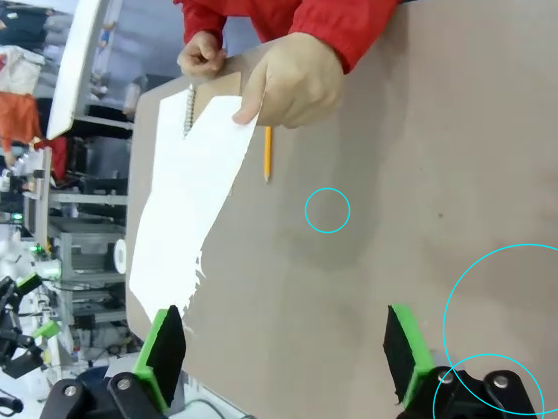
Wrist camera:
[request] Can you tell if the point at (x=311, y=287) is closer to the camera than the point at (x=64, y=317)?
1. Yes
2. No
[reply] 1
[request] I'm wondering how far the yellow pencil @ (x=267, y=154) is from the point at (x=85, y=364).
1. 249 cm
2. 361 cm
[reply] 1
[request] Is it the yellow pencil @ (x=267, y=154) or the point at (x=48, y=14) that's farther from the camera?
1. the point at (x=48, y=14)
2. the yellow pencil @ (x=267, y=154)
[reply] 1
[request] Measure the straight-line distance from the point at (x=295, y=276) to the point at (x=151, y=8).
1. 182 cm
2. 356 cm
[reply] 2
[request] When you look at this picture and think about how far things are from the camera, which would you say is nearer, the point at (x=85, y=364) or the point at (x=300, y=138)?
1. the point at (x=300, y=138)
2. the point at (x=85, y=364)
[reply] 1
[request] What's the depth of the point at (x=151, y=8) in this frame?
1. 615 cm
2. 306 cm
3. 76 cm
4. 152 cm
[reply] 2
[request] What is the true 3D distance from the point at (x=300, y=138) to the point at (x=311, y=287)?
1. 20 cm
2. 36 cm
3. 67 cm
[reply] 1
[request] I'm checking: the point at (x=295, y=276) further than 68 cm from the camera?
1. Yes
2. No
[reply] 2
